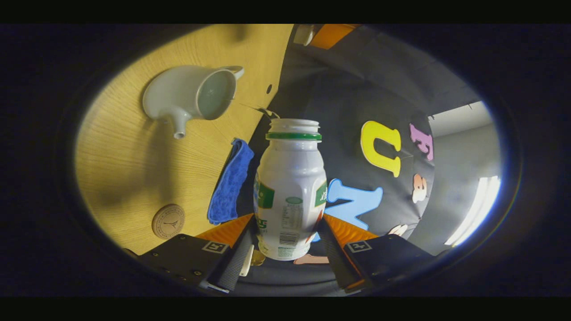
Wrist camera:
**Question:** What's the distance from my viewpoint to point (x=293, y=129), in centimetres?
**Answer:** 9.5 cm

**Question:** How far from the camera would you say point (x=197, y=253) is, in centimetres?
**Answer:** 6.1 cm

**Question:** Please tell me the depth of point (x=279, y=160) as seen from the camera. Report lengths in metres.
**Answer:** 0.099 m

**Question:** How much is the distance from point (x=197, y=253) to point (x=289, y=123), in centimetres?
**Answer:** 11.1 cm

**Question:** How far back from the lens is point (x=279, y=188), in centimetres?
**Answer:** 9.9 cm

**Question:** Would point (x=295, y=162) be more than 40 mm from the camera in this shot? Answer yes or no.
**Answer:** yes

